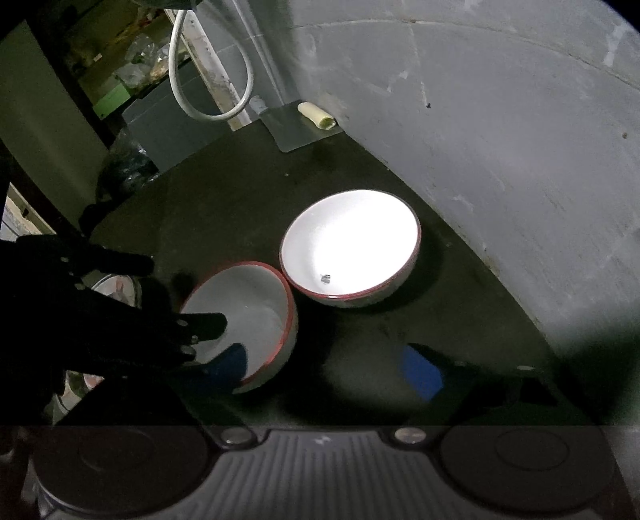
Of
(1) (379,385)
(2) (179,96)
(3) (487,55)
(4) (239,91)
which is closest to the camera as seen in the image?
(3) (487,55)

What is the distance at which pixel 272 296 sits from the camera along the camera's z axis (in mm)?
180

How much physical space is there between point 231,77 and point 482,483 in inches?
30.80

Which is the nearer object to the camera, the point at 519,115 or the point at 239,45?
the point at 519,115

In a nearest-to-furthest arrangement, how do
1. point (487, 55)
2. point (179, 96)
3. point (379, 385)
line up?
point (487, 55), point (379, 385), point (179, 96)

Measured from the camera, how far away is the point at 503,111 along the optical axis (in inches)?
3.44

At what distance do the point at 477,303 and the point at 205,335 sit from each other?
16.5 centimetres

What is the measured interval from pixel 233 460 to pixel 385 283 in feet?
0.376

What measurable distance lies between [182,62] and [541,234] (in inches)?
47.31

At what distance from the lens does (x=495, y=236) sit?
142 mm

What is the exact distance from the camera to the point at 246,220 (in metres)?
0.277

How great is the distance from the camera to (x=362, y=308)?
0.183m

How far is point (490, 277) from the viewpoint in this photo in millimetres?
164

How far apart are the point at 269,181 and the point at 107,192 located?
1623mm

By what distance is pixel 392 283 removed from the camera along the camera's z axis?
0.149m

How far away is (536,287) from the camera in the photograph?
122 millimetres

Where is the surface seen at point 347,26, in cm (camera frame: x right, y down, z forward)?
(1.5, -17.5, 15.2)

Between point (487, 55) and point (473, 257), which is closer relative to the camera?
point (487, 55)

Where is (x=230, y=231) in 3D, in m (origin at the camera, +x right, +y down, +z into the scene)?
(-0.092, -0.044, 0.274)

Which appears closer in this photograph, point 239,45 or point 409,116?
point 409,116

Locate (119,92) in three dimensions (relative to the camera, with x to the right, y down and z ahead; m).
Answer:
(-1.207, -1.074, 1.156)

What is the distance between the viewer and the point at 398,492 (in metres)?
0.041

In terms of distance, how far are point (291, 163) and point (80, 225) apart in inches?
71.75
